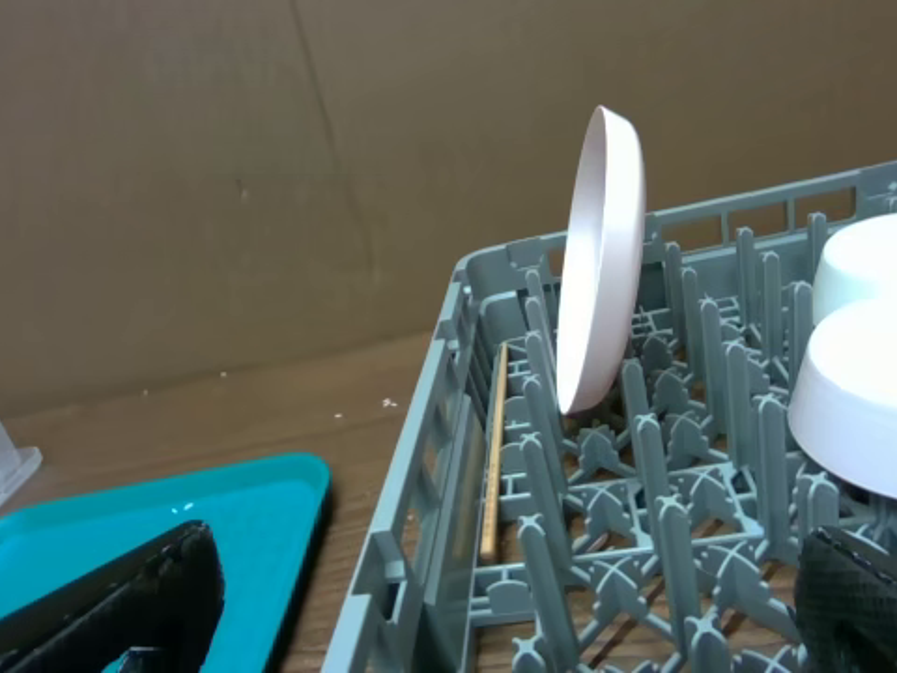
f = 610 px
Operator: How much approach distance remains between the fingertips and the thin wooden stick seen at column 496, row 449? Give it in centimeters. Round it. Answer in JSON.
Robot: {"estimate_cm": 25}
